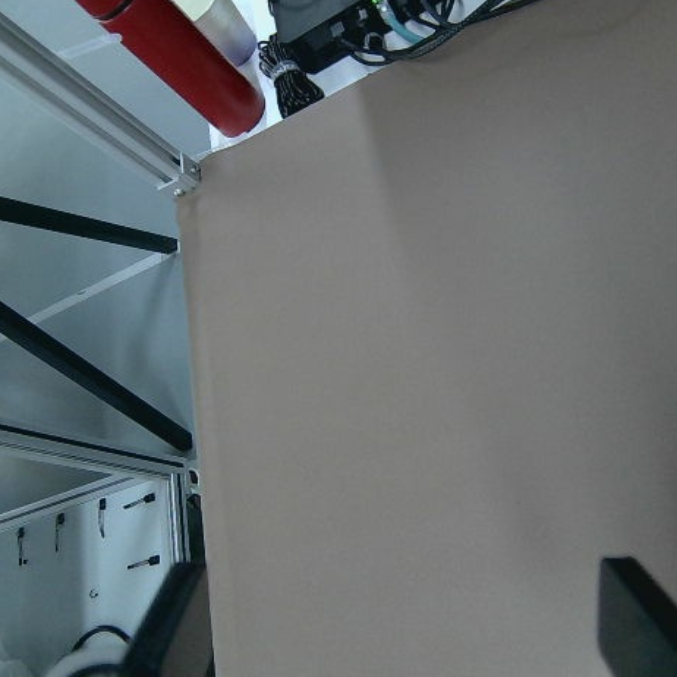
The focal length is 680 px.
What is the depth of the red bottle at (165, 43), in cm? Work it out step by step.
Physical span: about 5.8 cm
Endpoints: (146, 65), (188, 20)
Span in pixels = sqrt((188 - 146)^2 + (65 - 20)^2) = 62 px
Distance from the camera = focal length * physical span / span in pixels = 680 * 5.8 / 62 = 63.6 cm
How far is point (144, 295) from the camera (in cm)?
194.4
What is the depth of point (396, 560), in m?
0.466
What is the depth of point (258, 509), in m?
0.531
